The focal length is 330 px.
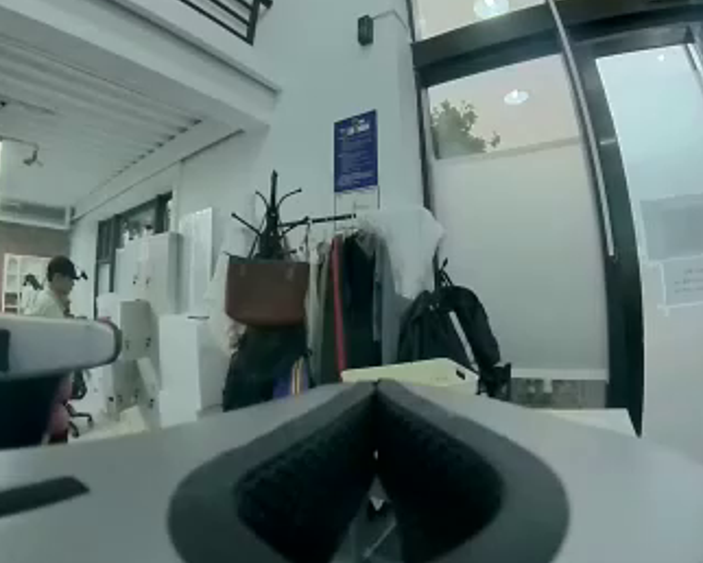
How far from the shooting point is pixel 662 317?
1201 millimetres

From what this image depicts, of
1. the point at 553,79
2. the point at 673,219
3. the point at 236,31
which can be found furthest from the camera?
the point at 236,31

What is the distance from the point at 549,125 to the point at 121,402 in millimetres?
3468

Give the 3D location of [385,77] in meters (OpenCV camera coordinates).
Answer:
(0.182, -1.155, 1.638)

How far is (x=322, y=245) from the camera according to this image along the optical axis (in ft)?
5.121

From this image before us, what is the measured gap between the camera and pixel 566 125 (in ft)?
4.694

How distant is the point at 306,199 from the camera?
194.3cm

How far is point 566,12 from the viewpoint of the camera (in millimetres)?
1242

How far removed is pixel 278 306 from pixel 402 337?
0.522 metres

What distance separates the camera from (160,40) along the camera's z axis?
1469 millimetres

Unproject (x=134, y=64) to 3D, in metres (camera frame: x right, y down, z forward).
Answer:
(-1.240, -1.146, 1.411)

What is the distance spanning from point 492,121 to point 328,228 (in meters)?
1.139

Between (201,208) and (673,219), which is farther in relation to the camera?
(201,208)

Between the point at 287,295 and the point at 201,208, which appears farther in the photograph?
the point at 201,208

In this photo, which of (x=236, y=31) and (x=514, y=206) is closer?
(x=514, y=206)

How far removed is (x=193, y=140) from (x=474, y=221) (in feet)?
8.207

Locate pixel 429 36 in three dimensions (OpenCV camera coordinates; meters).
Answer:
(0.509, -1.641, 1.796)

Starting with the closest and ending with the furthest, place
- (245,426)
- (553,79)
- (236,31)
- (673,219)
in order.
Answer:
(245,426)
(673,219)
(553,79)
(236,31)

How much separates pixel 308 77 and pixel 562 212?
1812 millimetres

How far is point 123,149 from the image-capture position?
2.976m

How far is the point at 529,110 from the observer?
1.536 m

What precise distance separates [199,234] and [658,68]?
2.902m

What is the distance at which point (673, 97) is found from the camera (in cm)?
106.3
